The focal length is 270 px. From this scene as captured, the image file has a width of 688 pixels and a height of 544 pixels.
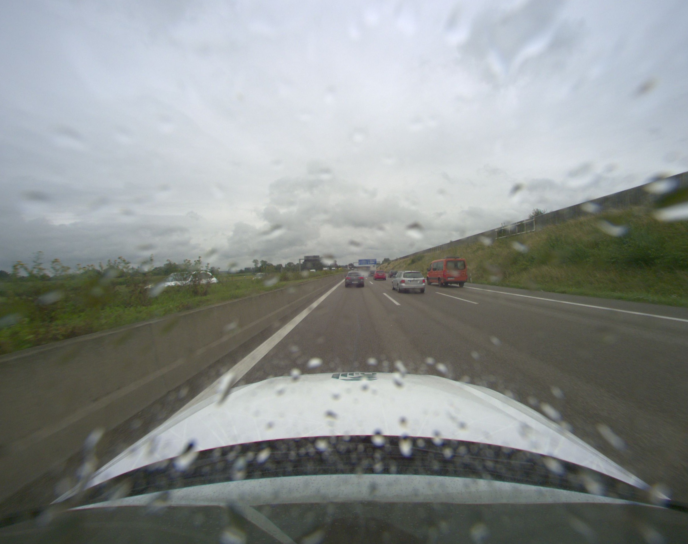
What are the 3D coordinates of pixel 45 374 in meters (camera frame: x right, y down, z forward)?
(-2.43, 0.82, 2.31)

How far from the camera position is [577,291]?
52.0ft

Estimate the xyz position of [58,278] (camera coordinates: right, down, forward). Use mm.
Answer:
(-4642, 107, 4586)

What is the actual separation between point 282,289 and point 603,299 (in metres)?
14.7

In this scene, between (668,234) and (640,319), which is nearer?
(640,319)

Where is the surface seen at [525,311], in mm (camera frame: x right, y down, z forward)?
(6335, 1347, 9440)

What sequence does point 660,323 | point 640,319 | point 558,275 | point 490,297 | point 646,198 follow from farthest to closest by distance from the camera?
point 646,198 > point 558,275 > point 490,297 > point 640,319 > point 660,323

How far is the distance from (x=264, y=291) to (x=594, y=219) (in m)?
32.5

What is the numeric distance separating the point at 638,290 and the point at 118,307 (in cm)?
2271

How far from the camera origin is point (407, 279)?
16.3m

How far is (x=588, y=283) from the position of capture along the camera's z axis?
15856mm

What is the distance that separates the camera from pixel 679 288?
13.1 metres

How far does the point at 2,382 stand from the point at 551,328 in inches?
356

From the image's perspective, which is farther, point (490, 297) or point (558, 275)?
point (558, 275)

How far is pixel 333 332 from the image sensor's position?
262 inches

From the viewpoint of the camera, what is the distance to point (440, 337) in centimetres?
607

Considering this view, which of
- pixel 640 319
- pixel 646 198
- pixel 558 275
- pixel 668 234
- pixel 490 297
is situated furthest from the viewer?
pixel 646 198

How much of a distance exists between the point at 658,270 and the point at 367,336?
1916 cm

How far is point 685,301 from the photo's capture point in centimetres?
1108

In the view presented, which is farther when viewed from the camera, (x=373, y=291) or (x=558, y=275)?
(x=558, y=275)

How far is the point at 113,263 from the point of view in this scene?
6.22 meters

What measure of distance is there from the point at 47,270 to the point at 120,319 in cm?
174

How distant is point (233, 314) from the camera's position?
5.77m
